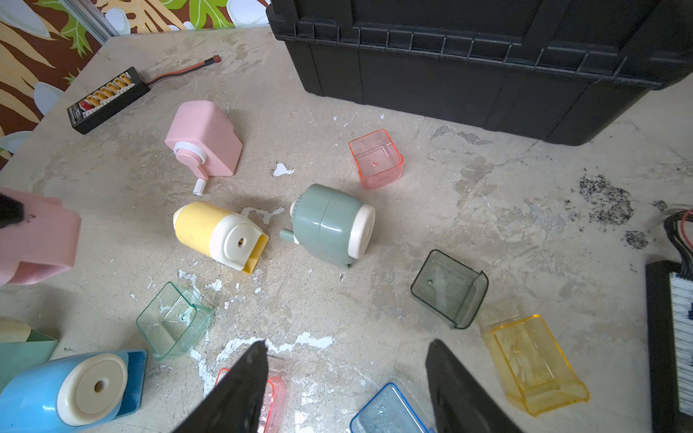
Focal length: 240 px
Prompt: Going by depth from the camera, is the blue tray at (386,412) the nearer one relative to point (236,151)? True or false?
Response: true

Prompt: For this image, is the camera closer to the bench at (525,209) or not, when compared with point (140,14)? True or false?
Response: true

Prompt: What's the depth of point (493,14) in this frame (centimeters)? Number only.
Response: 21.4

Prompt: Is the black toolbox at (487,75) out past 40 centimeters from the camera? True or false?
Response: false

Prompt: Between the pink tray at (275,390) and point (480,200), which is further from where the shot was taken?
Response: point (480,200)

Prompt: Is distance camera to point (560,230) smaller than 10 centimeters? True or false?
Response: false

